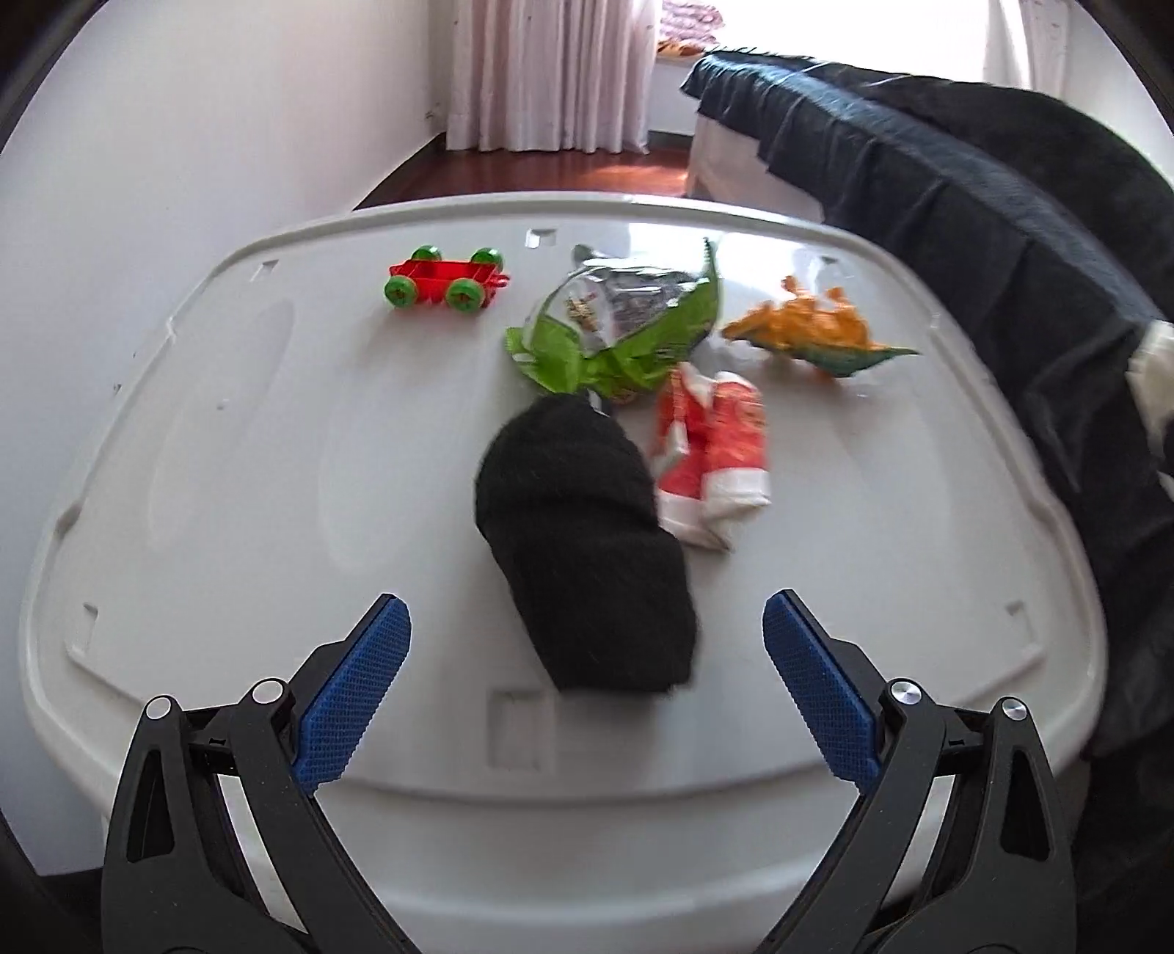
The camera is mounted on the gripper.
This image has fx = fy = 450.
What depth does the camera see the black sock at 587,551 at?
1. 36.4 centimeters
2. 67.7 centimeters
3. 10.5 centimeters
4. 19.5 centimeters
3
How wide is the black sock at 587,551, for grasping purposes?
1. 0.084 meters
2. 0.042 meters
2
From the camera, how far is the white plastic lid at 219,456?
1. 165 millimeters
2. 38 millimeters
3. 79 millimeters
1
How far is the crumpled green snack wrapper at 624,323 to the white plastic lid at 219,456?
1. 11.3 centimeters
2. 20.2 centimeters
2
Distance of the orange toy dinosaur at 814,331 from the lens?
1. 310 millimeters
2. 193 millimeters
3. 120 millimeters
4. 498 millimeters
2
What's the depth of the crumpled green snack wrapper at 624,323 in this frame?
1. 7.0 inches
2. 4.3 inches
1
